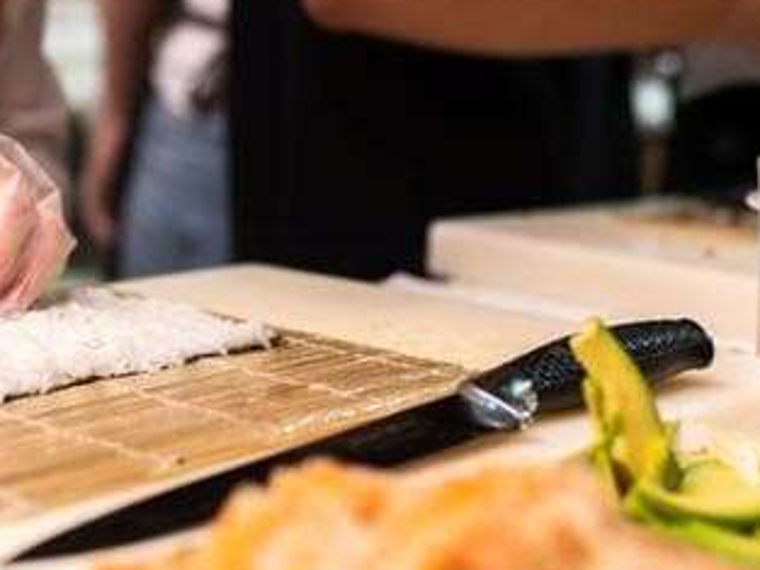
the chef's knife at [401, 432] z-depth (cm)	88.9
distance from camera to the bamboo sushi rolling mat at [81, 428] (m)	0.918
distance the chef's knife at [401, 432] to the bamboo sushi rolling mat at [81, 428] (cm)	11.5
